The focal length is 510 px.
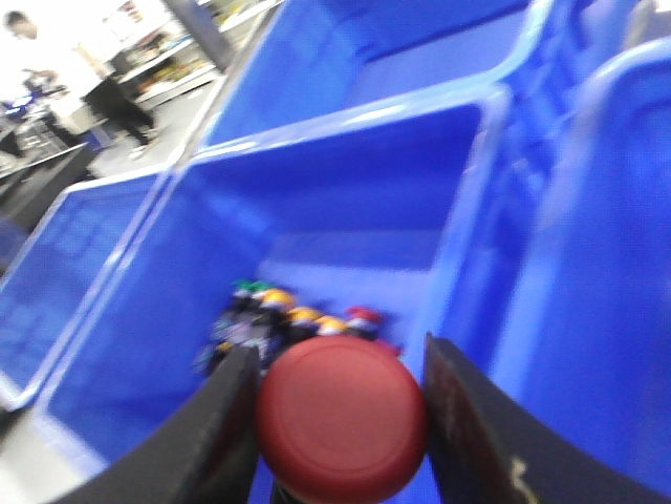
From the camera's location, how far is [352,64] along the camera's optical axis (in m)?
0.818

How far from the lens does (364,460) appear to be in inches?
3.95

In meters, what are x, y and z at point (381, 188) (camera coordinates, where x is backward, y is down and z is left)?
(-0.494, -0.049, -0.047)

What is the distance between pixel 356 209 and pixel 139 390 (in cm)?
31.4

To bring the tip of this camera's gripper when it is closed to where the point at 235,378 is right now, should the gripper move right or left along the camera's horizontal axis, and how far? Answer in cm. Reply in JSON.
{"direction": "left", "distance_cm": 2.1}

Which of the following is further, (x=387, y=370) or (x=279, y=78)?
(x=279, y=78)

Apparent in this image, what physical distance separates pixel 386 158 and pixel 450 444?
370mm

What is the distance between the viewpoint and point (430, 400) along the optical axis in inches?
4.12

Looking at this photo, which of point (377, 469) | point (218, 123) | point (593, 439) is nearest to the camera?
point (377, 469)

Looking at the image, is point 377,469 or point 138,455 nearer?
point 138,455

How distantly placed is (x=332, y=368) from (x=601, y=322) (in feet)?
0.707

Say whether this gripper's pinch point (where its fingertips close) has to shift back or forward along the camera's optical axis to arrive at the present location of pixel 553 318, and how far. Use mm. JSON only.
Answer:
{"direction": "forward", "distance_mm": 125}

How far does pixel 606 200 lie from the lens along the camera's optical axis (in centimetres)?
28.2

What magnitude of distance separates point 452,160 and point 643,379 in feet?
0.655

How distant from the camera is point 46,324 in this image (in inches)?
35.82

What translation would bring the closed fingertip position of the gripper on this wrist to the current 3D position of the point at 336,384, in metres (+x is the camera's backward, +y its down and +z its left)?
(0.007, -0.001, 0.002)

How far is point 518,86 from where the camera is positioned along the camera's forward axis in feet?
1.102

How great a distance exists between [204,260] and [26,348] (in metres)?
0.463

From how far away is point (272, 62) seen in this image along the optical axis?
0.715 metres

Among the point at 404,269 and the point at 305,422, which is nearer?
the point at 305,422

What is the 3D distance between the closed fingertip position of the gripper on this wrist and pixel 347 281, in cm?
45.7

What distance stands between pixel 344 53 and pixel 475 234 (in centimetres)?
58.8

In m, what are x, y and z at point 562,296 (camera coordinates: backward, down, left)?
(-0.248, 0.027, -0.110)

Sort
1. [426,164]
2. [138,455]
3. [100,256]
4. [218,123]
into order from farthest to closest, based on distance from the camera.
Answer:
[100,256], [218,123], [426,164], [138,455]

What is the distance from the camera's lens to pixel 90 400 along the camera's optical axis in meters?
0.543

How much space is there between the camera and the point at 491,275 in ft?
0.997

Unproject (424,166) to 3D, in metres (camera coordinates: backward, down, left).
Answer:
(-0.435, -0.062, -0.078)
